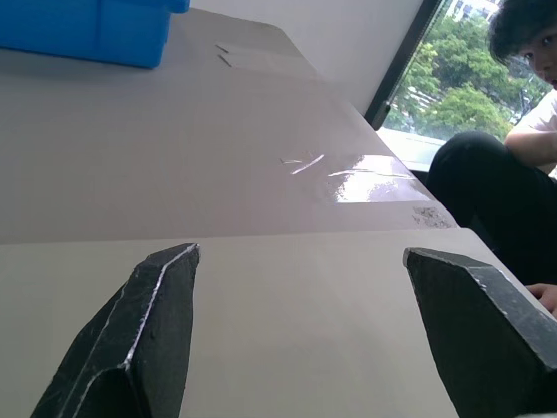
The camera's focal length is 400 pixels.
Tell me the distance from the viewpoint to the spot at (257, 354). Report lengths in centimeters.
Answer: The camera sees the spot at (257, 354) at a depth of 15.4 cm.
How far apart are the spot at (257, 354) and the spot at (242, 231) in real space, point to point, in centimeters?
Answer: The spot at (257, 354) and the spot at (242, 231) are 7.9 cm apart.
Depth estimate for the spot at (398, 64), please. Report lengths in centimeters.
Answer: Along the camera's viewing axis, the spot at (398, 64) is 103.6 cm out.
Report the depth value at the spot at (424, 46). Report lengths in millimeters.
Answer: From the viewpoint of this photo, the spot at (424, 46) is 1121 mm away.
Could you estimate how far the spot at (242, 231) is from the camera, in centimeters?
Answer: Along the camera's viewing axis, the spot at (242, 231) is 21.9 cm out.
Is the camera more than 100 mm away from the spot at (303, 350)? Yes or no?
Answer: Yes.
